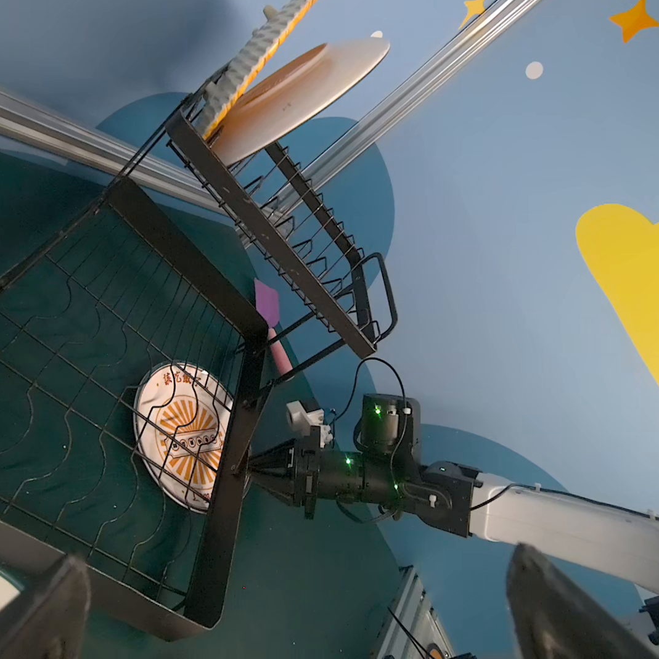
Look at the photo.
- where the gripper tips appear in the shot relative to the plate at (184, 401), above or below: Below.
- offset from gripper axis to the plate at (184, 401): Left by 13.1 centimeters, down by 21.2 centimeters.
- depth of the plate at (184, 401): 50.4 centimeters.
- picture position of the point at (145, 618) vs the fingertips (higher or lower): Lower.
